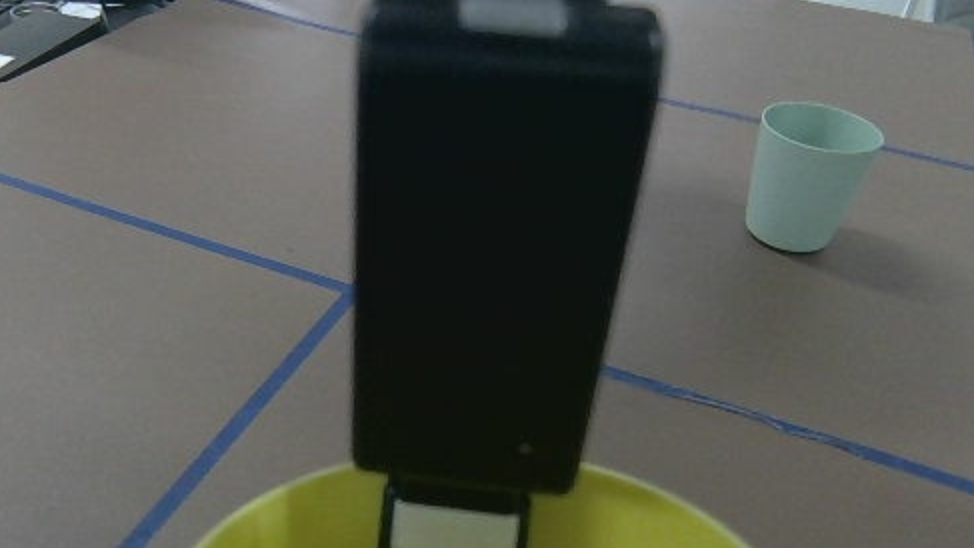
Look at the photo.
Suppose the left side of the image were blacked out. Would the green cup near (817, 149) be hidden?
no
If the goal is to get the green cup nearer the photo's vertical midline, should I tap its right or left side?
right
